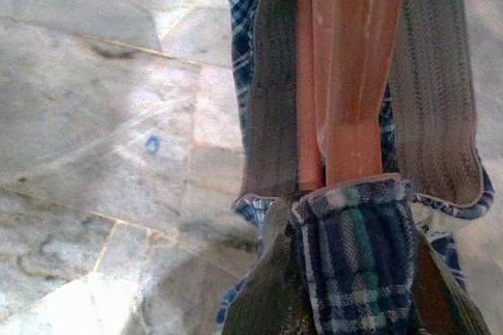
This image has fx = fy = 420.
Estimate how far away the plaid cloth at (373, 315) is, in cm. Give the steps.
Real size: about 1.4 cm
Edges: (314, 322), (410, 311)
Size in pixels = sqrt((410 - 314)^2 + (322 - 311)^2) = 97 px
Depth = focal length * real size / size in pixels = 420 * 1.4 / 97 = 6.1 cm
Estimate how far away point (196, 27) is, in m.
0.79
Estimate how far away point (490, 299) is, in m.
0.69
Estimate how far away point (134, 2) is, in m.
0.80
